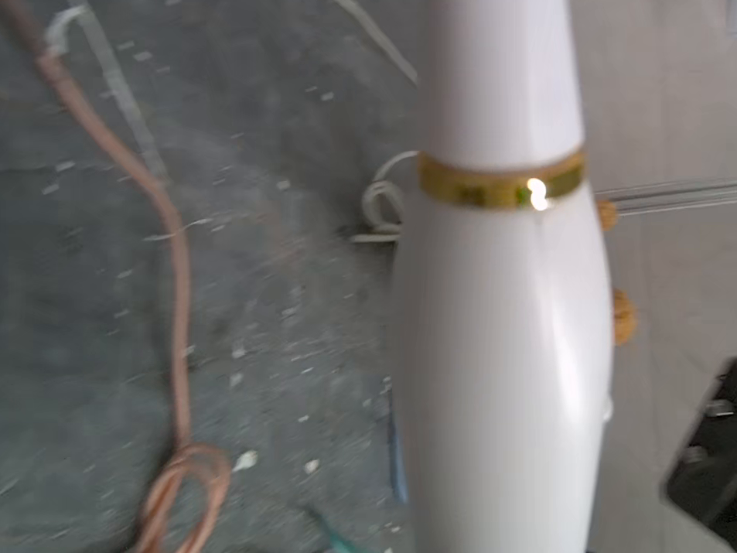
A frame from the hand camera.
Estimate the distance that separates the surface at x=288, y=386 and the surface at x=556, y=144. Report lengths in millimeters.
270
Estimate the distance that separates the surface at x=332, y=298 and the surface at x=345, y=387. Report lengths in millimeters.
55
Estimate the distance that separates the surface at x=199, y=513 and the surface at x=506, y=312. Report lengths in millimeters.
235
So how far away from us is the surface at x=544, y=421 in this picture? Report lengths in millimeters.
57
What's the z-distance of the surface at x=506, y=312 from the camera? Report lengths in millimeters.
55
